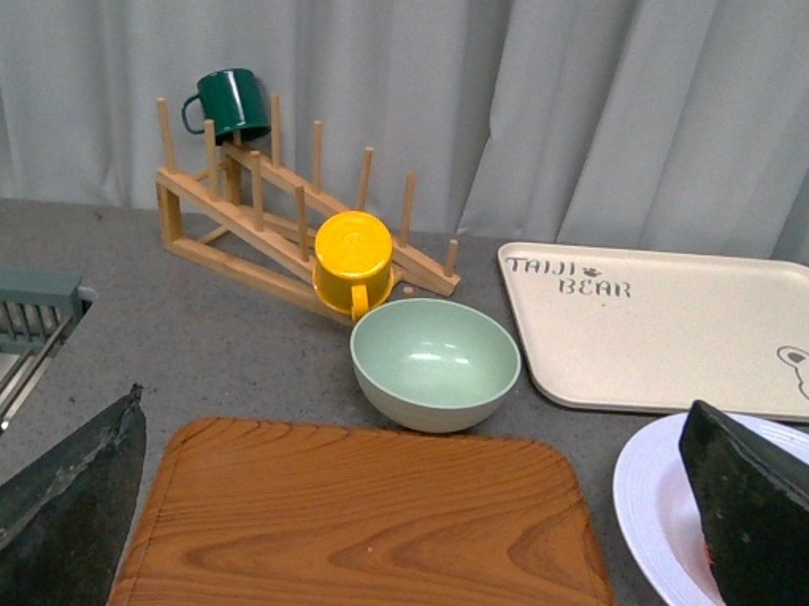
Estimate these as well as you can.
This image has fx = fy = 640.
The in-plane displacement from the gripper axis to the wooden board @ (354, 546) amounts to 1 cm to the left and 27 cm down.
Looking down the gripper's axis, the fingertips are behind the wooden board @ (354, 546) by 20 cm.
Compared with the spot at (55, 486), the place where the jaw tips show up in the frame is higher.
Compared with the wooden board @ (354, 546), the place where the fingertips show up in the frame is higher.
